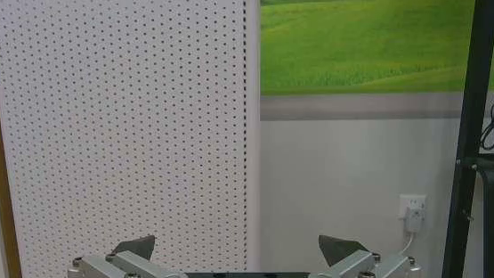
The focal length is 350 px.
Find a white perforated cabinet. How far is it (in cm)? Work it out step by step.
Location: (121, 148)
Edge pixels: (7, 166), (258, 148)
Size in pixels = √((258 − 7)² + (166 − 148)²) = 252 px
Physical size ≈ 54.1 cm
Distance from the camera = focal length × physical size ÷ size in pixels = 350 × 54.1 ÷ 252 = 75.1 cm
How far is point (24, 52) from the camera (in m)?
0.691
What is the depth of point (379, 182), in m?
1.185
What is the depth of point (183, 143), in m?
0.695
